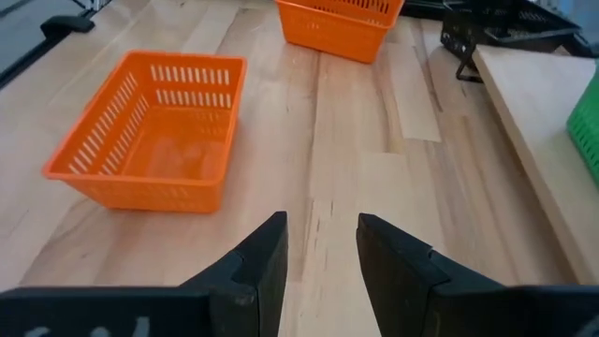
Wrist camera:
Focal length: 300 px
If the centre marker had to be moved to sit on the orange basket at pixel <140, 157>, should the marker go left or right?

left

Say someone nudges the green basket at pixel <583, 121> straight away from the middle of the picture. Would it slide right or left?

right

